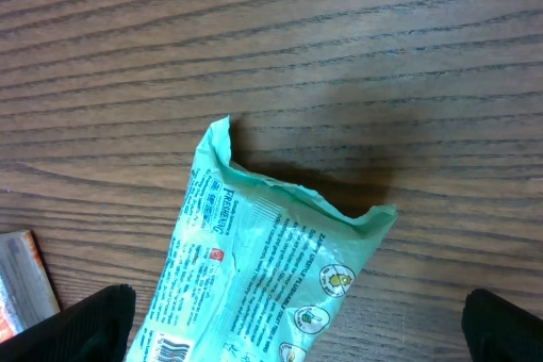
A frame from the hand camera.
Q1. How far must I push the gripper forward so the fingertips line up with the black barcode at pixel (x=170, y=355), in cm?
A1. 3.0 centimetres.

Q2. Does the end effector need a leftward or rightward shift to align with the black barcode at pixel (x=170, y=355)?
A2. Left.

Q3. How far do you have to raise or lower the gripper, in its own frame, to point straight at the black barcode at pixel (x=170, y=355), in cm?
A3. Down: 5.9 centimetres.

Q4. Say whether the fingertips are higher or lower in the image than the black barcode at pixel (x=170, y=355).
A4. Higher.

